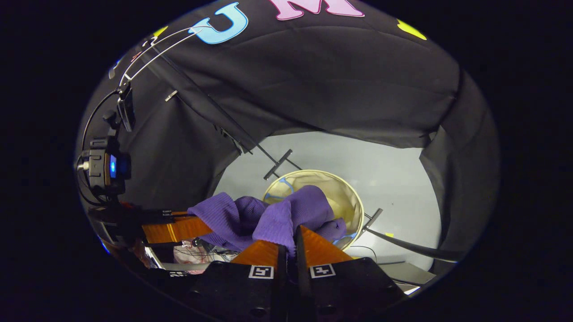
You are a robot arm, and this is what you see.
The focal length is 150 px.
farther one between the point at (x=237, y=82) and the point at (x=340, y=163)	the point at (x=340, y=163)
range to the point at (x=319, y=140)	0.906 metres
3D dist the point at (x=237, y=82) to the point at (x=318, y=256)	0.755 metres
